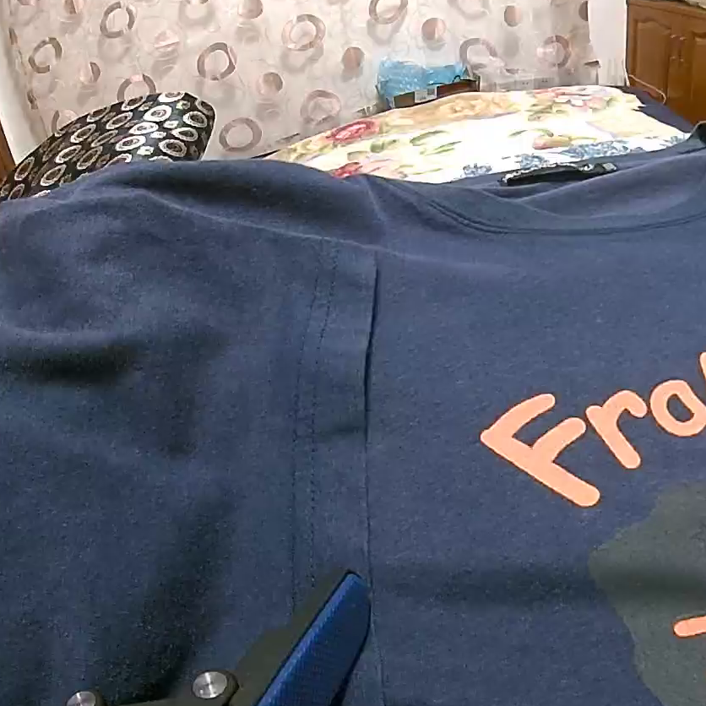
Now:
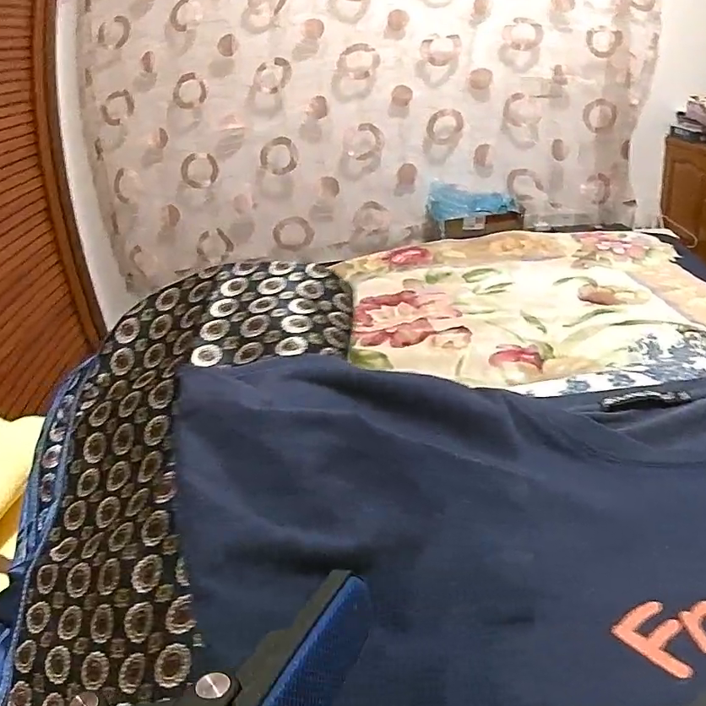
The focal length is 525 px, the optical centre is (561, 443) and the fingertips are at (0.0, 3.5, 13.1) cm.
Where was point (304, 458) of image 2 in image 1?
[71, 250]
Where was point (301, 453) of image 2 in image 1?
[69, 245]
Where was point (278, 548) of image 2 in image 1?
[22, 354]
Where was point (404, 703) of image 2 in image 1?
[163, 553]
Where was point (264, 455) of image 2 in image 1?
[33, 257]
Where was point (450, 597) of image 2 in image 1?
[250, 405]
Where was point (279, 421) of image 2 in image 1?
[56, 217]
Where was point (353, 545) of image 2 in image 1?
[110, 339]
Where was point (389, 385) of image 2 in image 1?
[215, 174]
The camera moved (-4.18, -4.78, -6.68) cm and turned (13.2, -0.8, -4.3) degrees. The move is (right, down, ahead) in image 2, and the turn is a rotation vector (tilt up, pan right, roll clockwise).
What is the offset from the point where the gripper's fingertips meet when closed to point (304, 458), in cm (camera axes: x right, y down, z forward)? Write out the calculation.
Match in image 1: (71, 250)
Lens distortion: too large to triangulate
Depth: about 17.2 cm
Right of the camera: about -9.2 cm
Down from the camera: about 0.6 cm
Offset = (right, down, depth) - fingertips = (-9.2, 0.6, 17.2) - (0.0, 3.5, 13.1) = (-9.2, -2.9, 4.1) cm
If I closed now, would that point be between the fingertips? no
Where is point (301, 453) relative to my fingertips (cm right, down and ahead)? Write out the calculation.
Match in image 1: (69, 245)
Lens distortion: too large to triangulate
Depth: about 17.2 cm
Right of the camera: about -9.4 cm
Down from the camera: about 0.4 cm
Offset = (right, down, depth) - fingertips = (-9.4, 0.4, 17.2) - (0.0, 3.5, 13.1) = (-9.4, -3.1, 4.1) cm
If I closed now, would that point be between the fingertips? no
